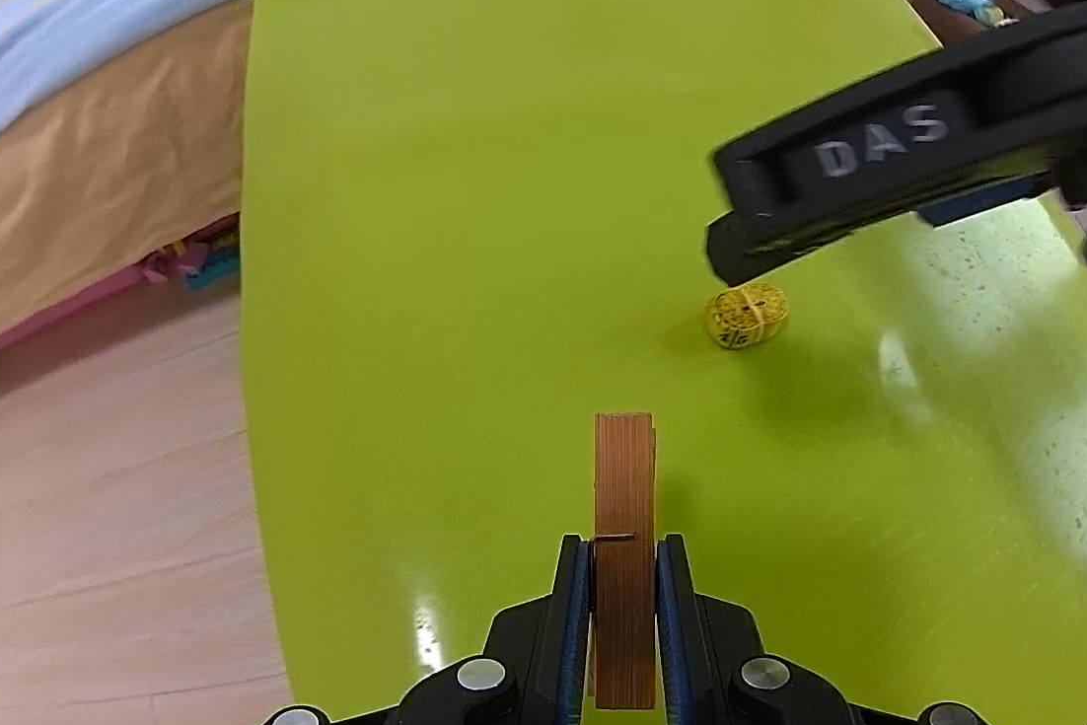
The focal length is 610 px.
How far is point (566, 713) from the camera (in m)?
0.075
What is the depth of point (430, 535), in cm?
18.2
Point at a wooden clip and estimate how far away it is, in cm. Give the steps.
Position in the image: (625, 438)
Endpoints: (623, 413), (623, 708)
Apparent size = 708 - 413 = 295 px
True size ~ 6.0 cm
Distance from the camera = focal length * true size / apparent size = 610 * 6.0 / 295 = 12.4 cm
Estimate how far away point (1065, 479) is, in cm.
21.4
